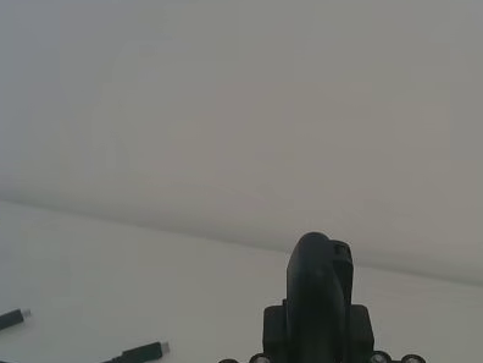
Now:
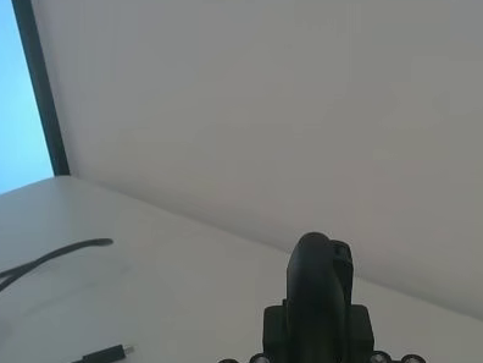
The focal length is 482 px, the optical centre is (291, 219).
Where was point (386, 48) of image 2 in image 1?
[228, 60]
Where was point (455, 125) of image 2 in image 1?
[285, 118]
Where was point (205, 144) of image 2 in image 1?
[80, 147]
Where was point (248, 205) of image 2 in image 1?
[124, 199]
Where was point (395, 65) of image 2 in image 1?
[237, 73]
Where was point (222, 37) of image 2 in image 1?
[91, 50]
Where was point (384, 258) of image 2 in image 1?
[243, 230]
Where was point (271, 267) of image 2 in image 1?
[148, 243]
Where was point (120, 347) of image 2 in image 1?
[17, 313]
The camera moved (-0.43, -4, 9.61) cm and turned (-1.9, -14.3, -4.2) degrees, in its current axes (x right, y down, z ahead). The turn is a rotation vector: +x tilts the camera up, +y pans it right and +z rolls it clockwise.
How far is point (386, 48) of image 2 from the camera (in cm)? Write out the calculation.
In image 1: (228, 60)
Lens distortion: small
Corrected for the turn = (228, 60) rotated by (1.9, 14.3, 4.2) degrees = (361, 42)
Parallax in x = 361 - 386 = -25 px
Pixels from centre = 361 - 291 = 70 px
Depth = (focal length * move right - pixels from centre * move ahead) / parallax = (482 * (-0.43) - 70 * 9.61) / (-25) = (-207.26 - 672.7) / (-25) = -879.96 / (-25) = 35.2 cm
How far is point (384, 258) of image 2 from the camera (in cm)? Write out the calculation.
In image 1: (243, 230)
Lens distortion: small
Corrected for the turn = (243, 230) rotated by (1.9, 14.3, 4.2) degrees = (364, 215)
Parallax in y = 215 - 258 = -43 px
Pixels from centre = 215 - 219 = -4 px
Depth = (focal length * move down - pixels from centre * move ahead) / parallax = (482 * (-4) - (-4) * 9.61) / (-43) = (-1928 - (-38.44)) / (-43) = -1889.56 / (-43) = 43.9 cm
